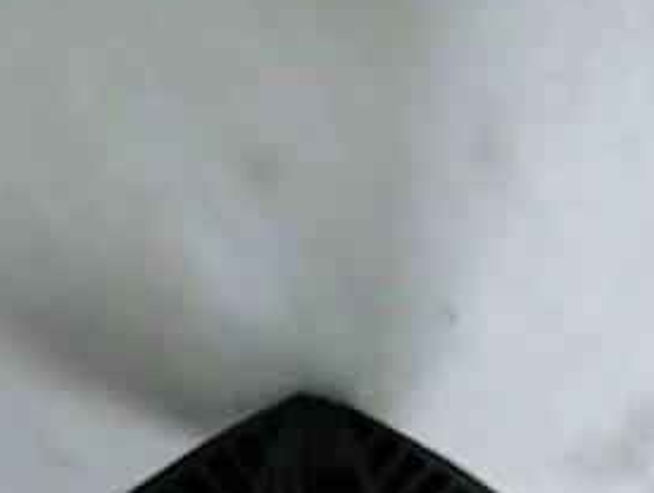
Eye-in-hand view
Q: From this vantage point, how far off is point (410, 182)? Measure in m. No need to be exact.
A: It's 0.13 meters away.
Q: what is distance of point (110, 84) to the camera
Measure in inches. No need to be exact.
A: Estimated at 5 inches.
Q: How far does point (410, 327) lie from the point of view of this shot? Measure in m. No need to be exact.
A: It's roughly 0.14 meters from the lens.
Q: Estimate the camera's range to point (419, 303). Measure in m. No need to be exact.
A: 0.14 meters or so.
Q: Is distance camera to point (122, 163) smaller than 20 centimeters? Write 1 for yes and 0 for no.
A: 1
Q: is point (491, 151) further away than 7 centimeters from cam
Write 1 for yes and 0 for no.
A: 1
